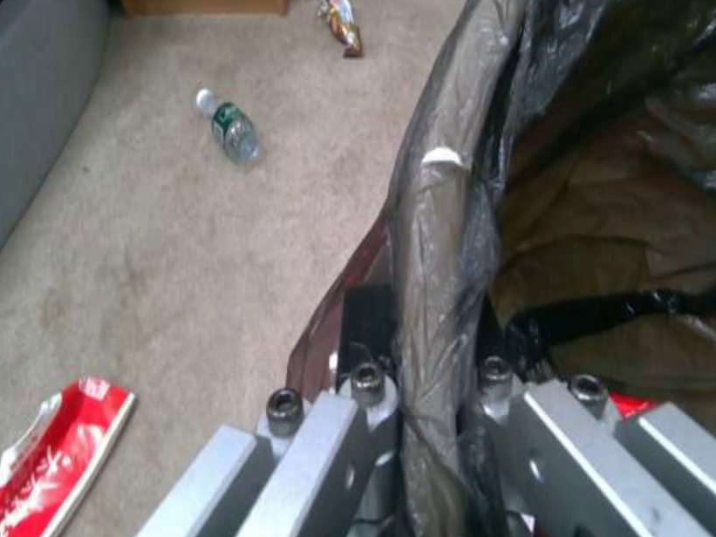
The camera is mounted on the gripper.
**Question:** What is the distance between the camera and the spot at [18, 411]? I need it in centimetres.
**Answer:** About 54.8cm.

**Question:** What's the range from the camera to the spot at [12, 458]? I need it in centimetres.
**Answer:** It's roughly 44.7cm from the lens.

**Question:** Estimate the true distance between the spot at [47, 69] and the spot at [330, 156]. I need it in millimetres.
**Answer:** My estimate is 504mm.

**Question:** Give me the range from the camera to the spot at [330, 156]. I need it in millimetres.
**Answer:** That's 759mm.

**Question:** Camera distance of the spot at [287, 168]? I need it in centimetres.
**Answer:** 74.5cm from the camera.

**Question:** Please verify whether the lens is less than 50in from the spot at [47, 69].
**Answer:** yes

